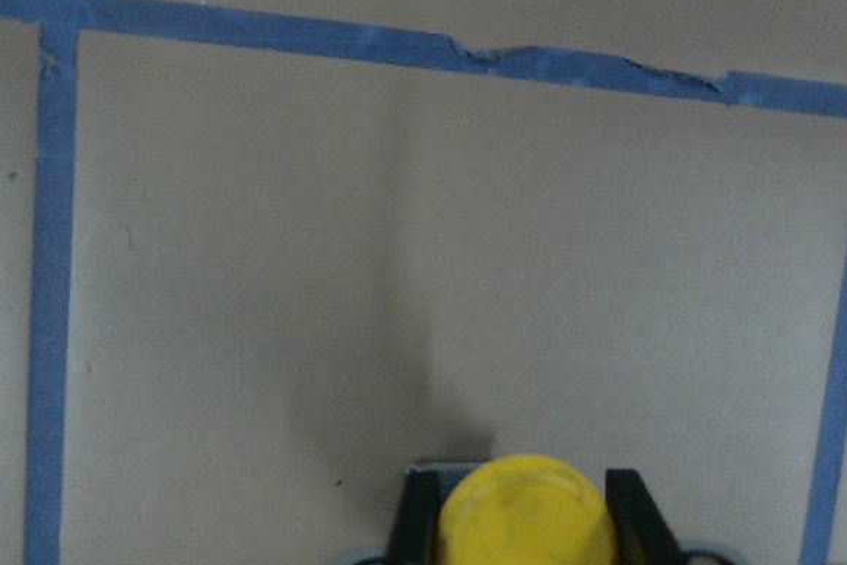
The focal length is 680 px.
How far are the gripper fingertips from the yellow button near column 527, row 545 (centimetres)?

About 2 centimetres from the yellow button near column 527, row 545.

